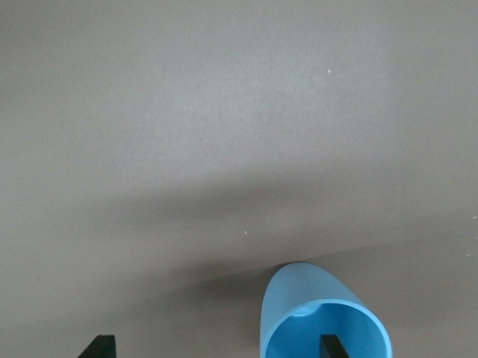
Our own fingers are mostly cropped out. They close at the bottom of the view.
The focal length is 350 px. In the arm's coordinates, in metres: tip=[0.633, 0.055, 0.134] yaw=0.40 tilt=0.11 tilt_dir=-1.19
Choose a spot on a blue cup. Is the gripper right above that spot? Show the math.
Blue cup: pixel (297, 329)
Spot straight below the gripper: (228, 251)
Offset right in the image: about 0.055 m
Offset up in the image: about -0.061 m
Image right, in the arm's axes = (cos(yaw), sin(yaw)) = (cos(0.40), sin(0.40)) = (0.921, 0.389)
Image up, in the arm's axes = (-sin(yaw), cos(yaw)) = (-0.389, 0.921)
Move = offset right * image right + offset up * image up = 0.055 * (0.921, 0.389) + (-0.061) * (-0.389, 0.921) = (0.074, -0.035) m
Goal = tip + move = (0.633, 0.055) + (0.074, -0.035) = (0.707, 0.020) m
Length of the move = sqrt(0.074^2 + (-0.035)^2) = 0.082 m
Lined up (within 0.02 m)? 0.082 >= 0.02, so no
